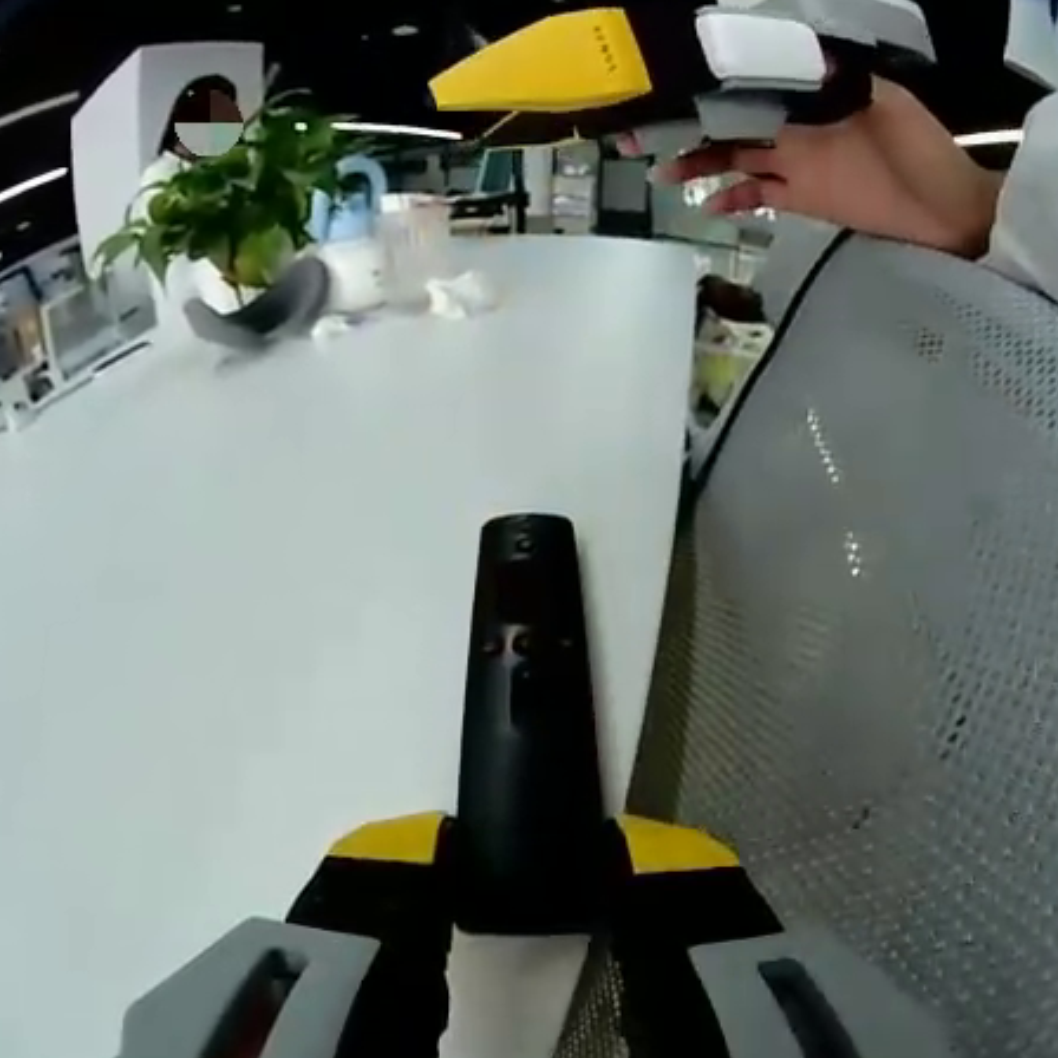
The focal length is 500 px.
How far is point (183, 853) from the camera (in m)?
0.107
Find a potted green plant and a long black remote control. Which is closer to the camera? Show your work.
Potted green plant: at (232, 213), depth ~ 38.8 cm
Long black remote control: at (530, 820), depth ~ 10.2 cm
Comparison: 10.2 < 38.8
Closer to the camera: long black remote control
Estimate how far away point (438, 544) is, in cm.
21.2
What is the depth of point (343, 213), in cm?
44.4
